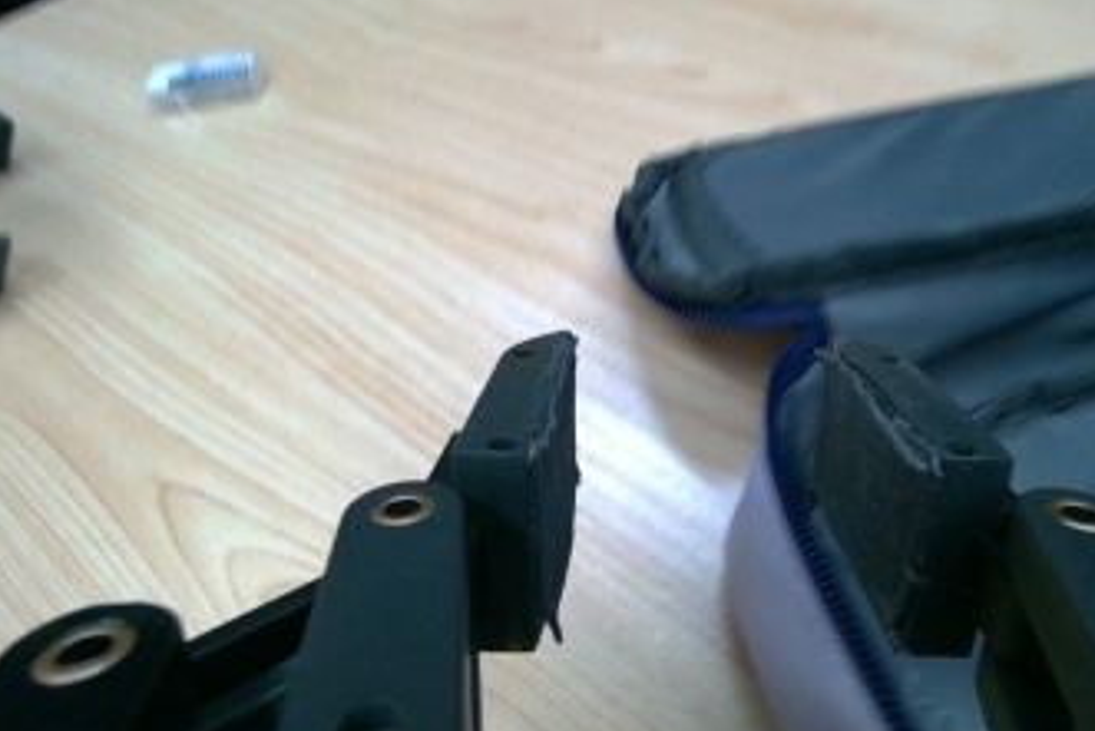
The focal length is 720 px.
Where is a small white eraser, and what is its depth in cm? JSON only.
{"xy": [196, 81], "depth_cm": 28.1}
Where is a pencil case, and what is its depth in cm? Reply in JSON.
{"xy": [1066, 233], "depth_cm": 17.5}
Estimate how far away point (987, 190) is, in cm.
18.3
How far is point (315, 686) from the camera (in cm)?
5.0
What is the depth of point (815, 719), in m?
0.120
